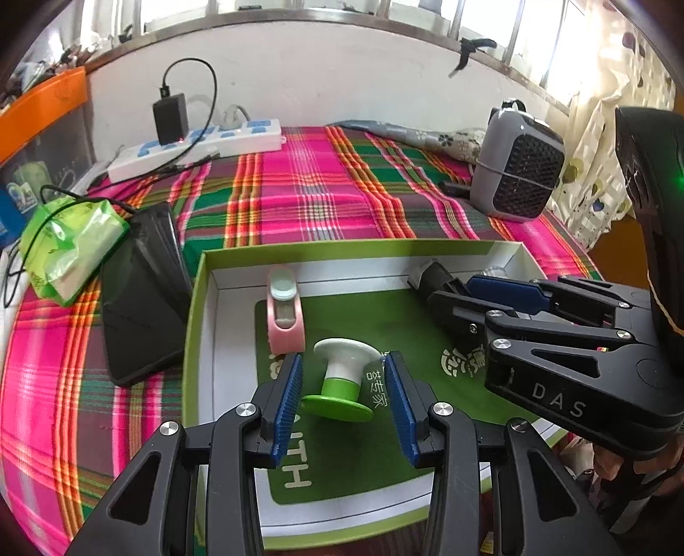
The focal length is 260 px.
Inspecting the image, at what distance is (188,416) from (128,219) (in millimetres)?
202

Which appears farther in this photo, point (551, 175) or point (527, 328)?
point (551, 175)

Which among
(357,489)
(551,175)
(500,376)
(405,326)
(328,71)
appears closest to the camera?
(500,376)

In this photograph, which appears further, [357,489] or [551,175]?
[551,175]

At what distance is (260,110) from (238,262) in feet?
1.164

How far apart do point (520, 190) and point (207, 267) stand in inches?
11.89

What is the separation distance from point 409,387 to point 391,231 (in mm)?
157

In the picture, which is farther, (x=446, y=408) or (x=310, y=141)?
(x=310, y=141)

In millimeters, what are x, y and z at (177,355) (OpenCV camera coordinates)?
(-92, 36, 124)

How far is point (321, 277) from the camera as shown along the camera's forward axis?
0.167 metres

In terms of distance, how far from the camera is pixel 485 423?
0.234 feet

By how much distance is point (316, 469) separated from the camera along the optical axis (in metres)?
0.104

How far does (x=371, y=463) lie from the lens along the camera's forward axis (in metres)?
0.109

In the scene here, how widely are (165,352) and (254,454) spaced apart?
0.095 metres

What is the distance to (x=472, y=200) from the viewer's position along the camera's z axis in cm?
26.0

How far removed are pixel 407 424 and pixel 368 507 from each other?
6.4 cm

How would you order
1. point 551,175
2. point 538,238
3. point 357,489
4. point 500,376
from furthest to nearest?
point 538,238 > point 551,175 > point 357,489 > point 500,376

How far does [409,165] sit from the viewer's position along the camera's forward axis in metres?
0.318

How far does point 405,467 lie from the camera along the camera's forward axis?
0.108m

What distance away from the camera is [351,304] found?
0.165m

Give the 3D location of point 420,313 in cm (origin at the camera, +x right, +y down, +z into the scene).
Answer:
(5.2, 1.5, 16.8)

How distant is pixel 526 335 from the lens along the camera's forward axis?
0.271ft

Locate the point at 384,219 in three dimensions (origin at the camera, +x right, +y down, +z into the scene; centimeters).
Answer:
(3.9, -6.4, 22.7)
